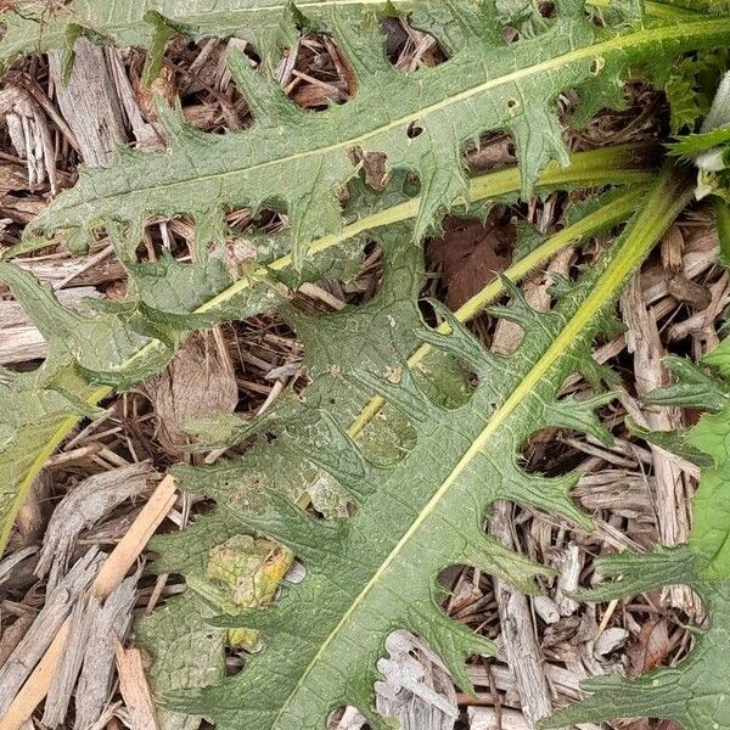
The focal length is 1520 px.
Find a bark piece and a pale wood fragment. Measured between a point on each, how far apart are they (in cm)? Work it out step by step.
Bark piece: at (658, 420), depth: about 59.3 cm
Pale wood fragment: at (135, 689), depth: about 59.9 cm
Gap in the image plane: about 23.0 cm
Depth gap = 59.9 - 59.3 = 0.6 cm
Straight-line distance = sqrt(gap in the image plane^2 + depth gap^2) = sqrt(23.0^2 + 0.6^2) = 23.0 cm
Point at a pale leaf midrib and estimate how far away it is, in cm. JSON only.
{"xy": [443, 105], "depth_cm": 50.2}
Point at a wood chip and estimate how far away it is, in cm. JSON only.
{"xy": [102, 651], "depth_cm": 60.4}
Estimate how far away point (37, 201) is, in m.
0.650
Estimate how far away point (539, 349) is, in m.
0.545
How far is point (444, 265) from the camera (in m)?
0.619
